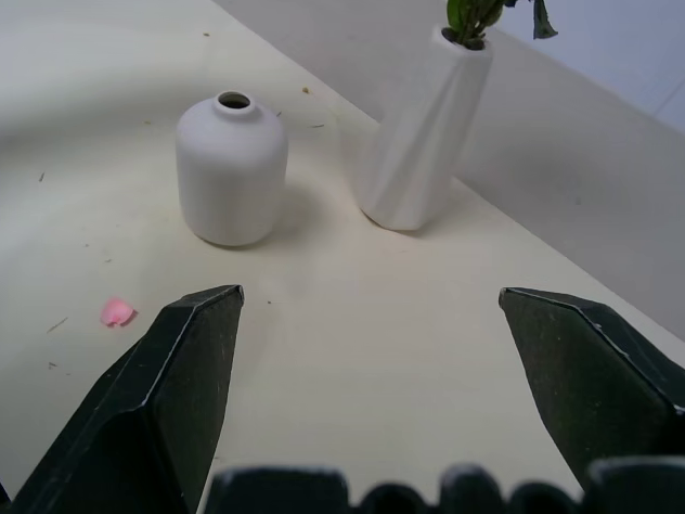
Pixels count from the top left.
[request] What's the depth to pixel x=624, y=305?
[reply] 367 millimeters
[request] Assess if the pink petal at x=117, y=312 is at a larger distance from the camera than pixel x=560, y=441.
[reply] yes
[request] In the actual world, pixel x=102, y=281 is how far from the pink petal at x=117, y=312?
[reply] 26 millimeters
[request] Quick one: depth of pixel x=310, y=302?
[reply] 295 millimeters
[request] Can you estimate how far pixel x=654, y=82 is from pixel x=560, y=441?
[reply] 706 millimeters
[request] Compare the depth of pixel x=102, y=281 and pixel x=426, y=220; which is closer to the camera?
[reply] pixel x=102, y=281
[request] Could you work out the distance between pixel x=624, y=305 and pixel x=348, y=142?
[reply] 287 millimeters
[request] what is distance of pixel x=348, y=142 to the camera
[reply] 424 millimeters
